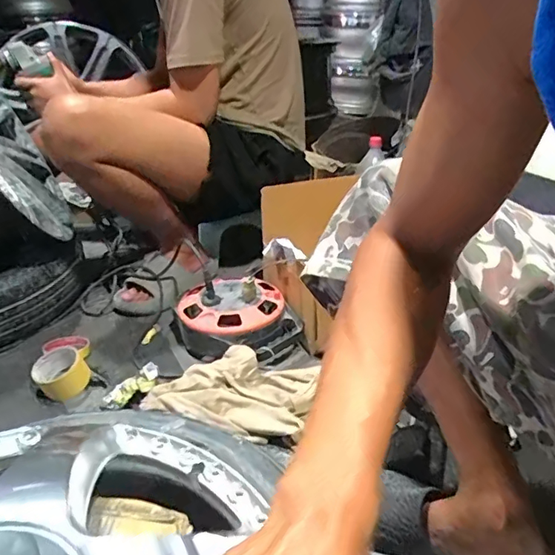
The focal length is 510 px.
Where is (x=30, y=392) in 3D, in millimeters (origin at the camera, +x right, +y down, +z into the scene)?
(-427, 199, 878)

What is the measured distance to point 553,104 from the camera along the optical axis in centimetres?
18.8

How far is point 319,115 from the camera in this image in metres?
1.86

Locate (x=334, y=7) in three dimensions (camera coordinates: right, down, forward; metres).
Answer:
(0.277, -1.318, 2.480)

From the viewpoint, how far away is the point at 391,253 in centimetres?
37.2

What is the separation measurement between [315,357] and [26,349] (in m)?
0.59

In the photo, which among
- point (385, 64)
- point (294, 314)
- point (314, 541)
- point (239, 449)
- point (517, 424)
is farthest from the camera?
point (385, 64)

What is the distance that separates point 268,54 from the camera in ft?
3.42

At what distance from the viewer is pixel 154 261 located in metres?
1.17

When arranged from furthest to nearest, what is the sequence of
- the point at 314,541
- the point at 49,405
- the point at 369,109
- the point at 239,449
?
1. the point at 369,109
2. the point at 49,405
3. the point at 239,449
4. the point at 314,541

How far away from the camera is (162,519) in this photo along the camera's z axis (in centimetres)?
42.8

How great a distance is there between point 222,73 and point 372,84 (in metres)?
1.90

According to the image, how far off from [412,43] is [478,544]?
0.94 metres

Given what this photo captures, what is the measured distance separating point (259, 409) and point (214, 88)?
25.10 inches

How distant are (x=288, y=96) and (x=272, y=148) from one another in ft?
0.38

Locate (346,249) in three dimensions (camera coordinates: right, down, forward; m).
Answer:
(0.080, -0.032, 0.593)

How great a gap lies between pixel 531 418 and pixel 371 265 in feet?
0.68

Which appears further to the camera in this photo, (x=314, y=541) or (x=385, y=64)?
(x=385, y=64)

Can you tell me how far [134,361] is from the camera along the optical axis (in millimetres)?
953

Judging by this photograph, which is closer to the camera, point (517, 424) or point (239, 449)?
point (517, 424)

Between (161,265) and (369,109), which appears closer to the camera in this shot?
(161,265)

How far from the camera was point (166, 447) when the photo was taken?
49.4cm

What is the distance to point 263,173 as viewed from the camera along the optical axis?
1142mm
